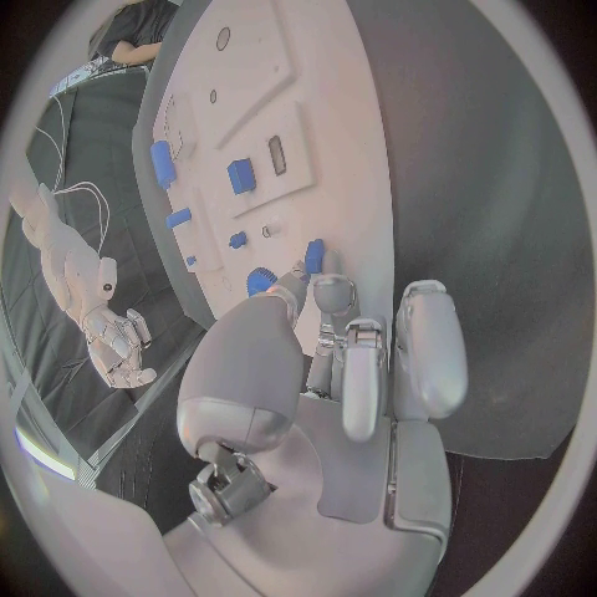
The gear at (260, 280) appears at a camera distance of 18.5 cm.
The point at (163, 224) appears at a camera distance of 35.1 cm.
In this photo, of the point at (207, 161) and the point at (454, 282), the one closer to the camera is the point at (454, 282).
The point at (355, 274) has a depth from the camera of 13.6 cm.
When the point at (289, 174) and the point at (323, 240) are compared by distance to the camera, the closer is the point at (289, 174).
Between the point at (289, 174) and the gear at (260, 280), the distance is 9.8 cm.
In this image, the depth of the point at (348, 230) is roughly 12.2 cm.
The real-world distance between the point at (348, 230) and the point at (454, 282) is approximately 8.9 cm.
